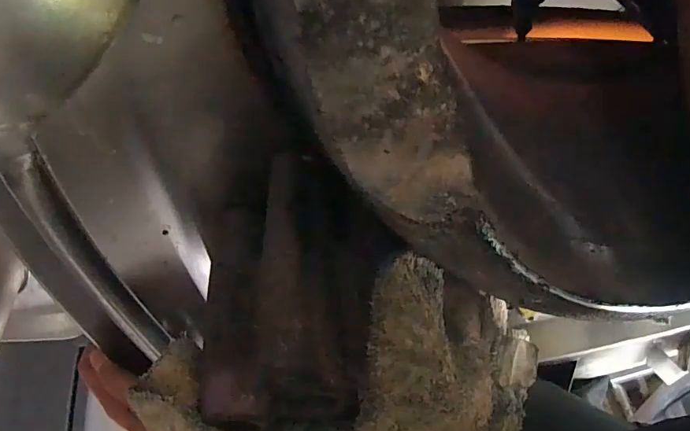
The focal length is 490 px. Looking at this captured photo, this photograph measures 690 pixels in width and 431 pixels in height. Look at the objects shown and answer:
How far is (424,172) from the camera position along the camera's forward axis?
0.156m

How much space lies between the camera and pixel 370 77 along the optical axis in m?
0.136

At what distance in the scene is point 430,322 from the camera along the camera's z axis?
20.2 cm

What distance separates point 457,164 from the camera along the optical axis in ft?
0.512

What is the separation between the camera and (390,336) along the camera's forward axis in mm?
186

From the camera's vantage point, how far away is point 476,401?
0.192 metres
